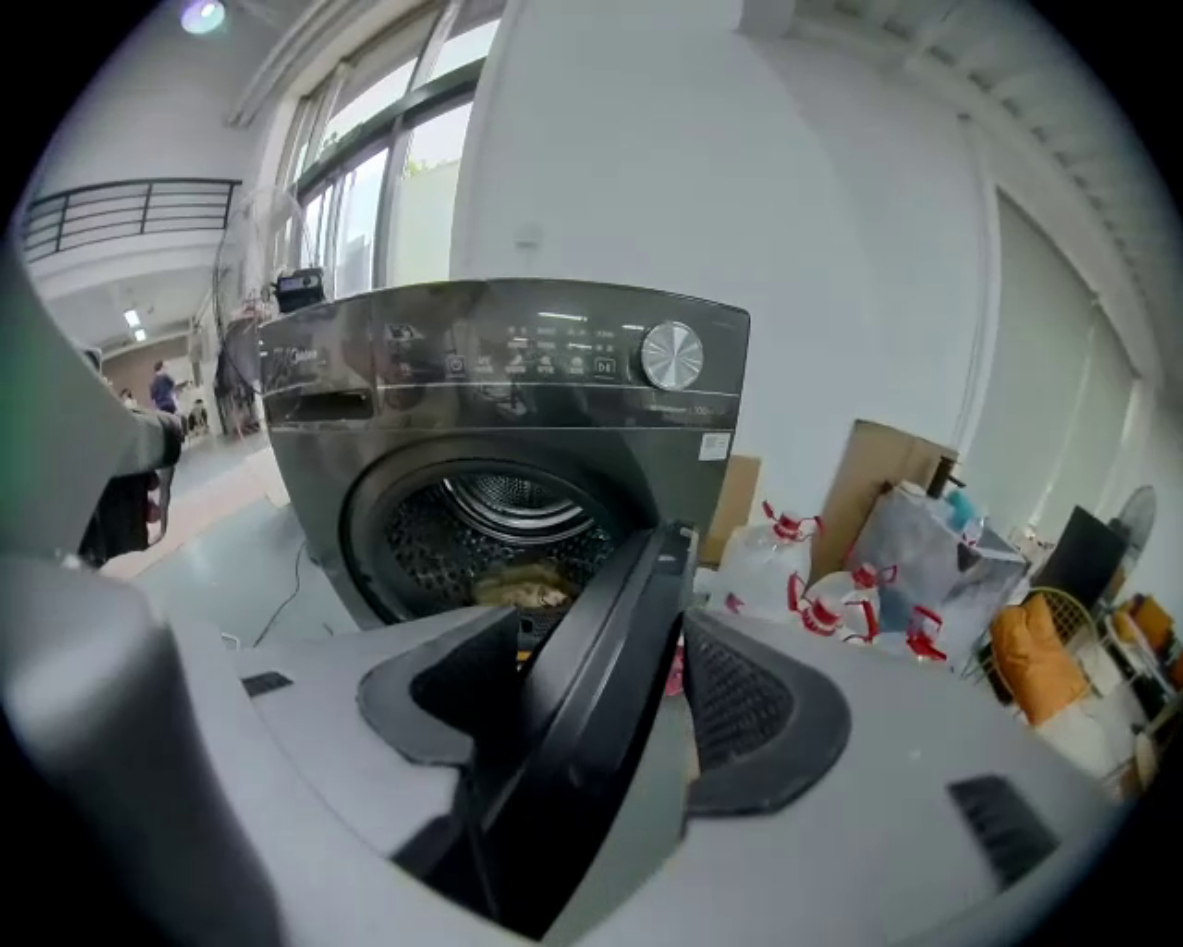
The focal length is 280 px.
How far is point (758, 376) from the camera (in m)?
0.897
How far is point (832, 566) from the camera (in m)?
1.044
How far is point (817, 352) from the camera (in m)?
0.803
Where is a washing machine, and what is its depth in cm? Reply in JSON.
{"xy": [498, 368], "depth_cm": 24.2}
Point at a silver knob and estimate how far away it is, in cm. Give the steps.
Pixel: (671, 357)
Opposite edges: (671, 320), (671, 391)
Span in pixels = 391 - 320 = 71 px
Physical span ≈ 6.9 cm
Depth = focal length * physical span / span in pixels = 280 * 6.9 / 71 = 27.2 cm
